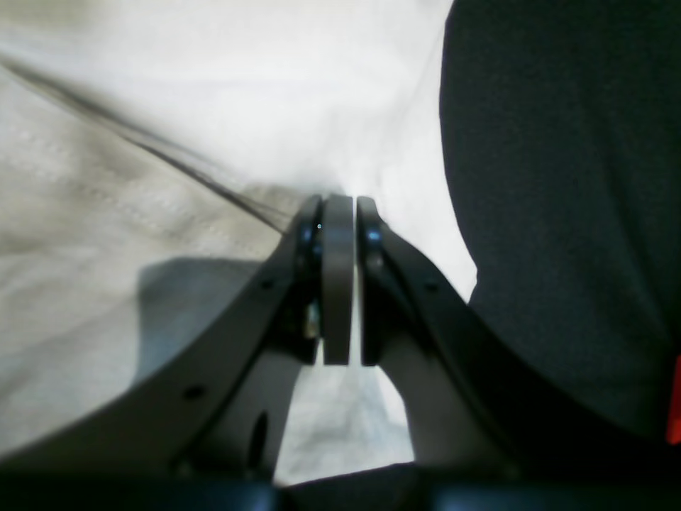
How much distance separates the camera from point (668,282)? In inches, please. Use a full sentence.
Looking through the camera, point (668,282) is about 7 in away.
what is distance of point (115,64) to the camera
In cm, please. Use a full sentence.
Looking through the camera, point (115,64) is about 10 cm away.
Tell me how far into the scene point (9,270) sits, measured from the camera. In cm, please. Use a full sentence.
The depth of point (9,270) is 10 cm.
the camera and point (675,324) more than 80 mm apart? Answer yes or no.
yes
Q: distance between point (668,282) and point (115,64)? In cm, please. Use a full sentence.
A straight line from point (668,282) to point (115,64) would be 25 cm long.
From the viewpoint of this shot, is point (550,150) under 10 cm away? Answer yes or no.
no
